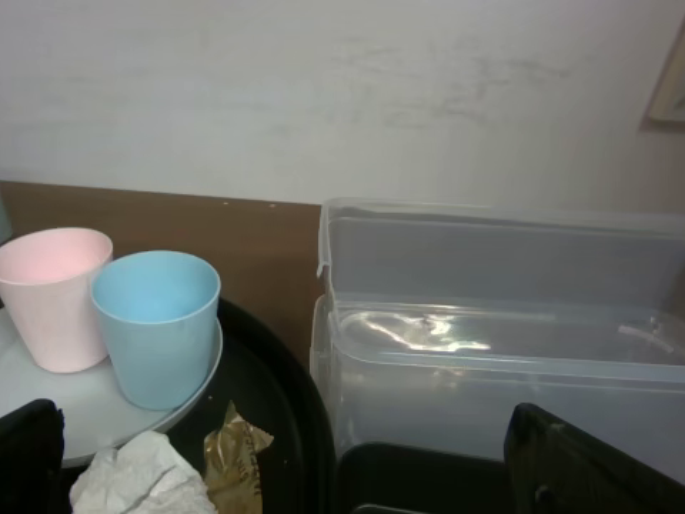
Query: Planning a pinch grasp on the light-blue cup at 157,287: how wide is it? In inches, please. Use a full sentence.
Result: From the image, the width of the light-blue cup at 157,287 is estimated at 2.7 inches.
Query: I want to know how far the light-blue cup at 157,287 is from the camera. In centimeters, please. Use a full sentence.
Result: The light-blue cup at 157,287 is at a depth of 32.7 centimeters.
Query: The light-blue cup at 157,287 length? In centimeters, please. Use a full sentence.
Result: In the real world, the longest dimension of the light-blue cup at 157,287 is about 10.5 centimeters.
